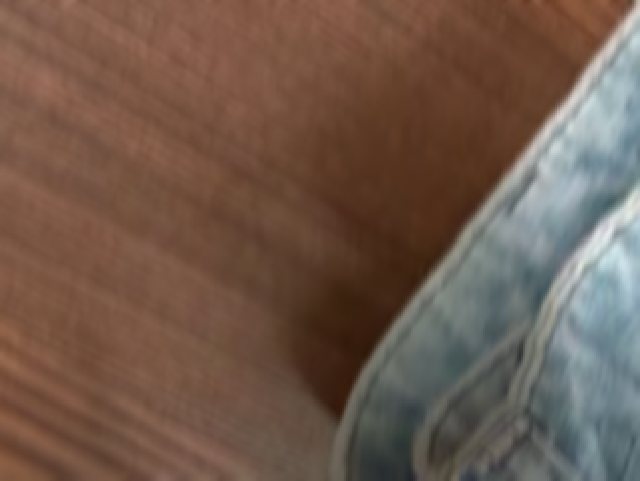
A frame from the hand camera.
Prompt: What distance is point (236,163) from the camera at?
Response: 8 inches

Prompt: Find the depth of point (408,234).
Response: 9 inches

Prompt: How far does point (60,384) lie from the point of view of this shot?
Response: 8 inches

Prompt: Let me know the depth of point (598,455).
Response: 8 inches

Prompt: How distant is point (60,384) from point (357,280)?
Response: 3 inches

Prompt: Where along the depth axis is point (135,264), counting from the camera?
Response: 8 inches

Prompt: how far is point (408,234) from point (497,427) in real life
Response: 2 inches

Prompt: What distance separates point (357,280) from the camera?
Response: 9 inches

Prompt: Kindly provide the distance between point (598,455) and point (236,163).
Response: 4 inches

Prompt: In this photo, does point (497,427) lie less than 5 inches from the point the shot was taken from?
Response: No

